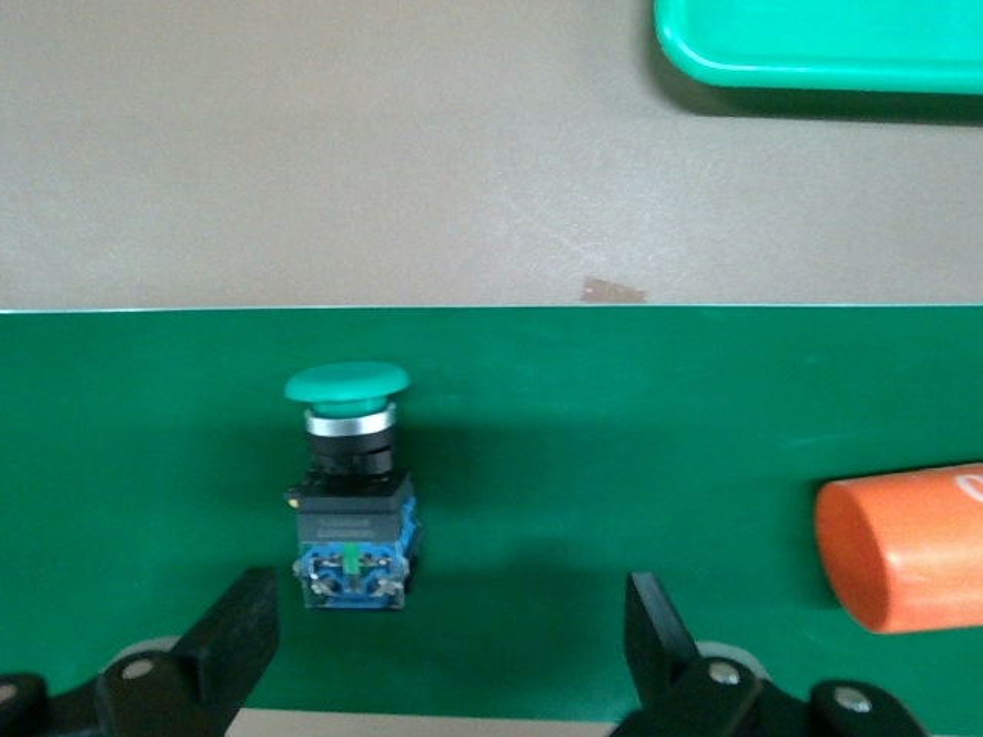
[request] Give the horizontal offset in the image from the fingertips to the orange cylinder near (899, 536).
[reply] 13 cm to the right
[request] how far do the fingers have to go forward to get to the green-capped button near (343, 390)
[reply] 3 cm
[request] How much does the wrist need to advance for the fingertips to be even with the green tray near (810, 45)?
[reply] 11 cm
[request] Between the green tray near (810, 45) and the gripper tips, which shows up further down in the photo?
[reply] the gripper tips
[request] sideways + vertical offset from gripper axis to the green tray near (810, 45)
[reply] 15 cm to the right, 19 cm up
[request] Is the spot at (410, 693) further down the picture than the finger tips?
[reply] yes
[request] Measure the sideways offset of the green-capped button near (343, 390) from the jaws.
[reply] 4 cm to the left
